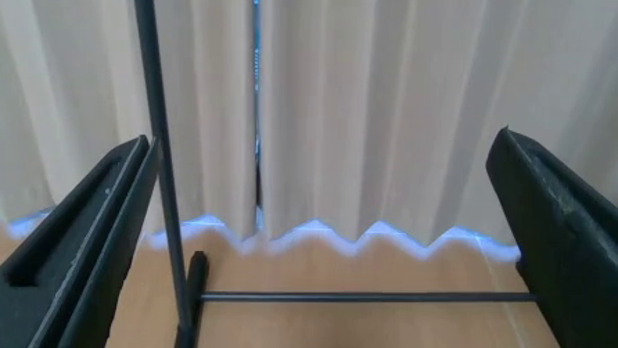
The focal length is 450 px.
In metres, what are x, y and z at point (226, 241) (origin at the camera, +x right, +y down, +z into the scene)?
(-0.196, 0.158, 1.069)

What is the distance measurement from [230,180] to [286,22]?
0.37m

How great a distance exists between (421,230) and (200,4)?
66.8 cm

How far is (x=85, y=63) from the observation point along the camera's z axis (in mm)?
838

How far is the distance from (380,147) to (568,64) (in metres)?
0.36

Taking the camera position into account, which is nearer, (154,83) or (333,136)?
(154,83)

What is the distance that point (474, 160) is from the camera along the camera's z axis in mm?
974

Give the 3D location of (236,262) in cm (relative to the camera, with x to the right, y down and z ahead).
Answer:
(-16.6, 19.9, 102.4)

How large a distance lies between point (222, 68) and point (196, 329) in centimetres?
49.7

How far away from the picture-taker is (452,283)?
101.1cm

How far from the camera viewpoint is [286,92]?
0.85 metres

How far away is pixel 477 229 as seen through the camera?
1077mm

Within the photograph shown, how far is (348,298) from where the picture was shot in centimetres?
94.6

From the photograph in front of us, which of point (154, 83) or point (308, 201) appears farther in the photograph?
point (308, 201)

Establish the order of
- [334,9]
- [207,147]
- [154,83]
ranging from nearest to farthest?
[154,83] → [334,9] → [207,147]

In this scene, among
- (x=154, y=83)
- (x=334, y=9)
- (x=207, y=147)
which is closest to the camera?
(x=154, y=83)

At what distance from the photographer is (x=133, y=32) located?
2.506ft

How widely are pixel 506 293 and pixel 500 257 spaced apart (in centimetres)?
11.8

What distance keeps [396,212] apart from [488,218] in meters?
0.21

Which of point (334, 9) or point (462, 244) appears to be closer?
point (334, 9)

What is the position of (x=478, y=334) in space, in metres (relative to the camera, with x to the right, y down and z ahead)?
(0.330, 0.313, 0.904)

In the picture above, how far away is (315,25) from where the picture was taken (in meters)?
0.80

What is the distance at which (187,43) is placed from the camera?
83.2 centimetres
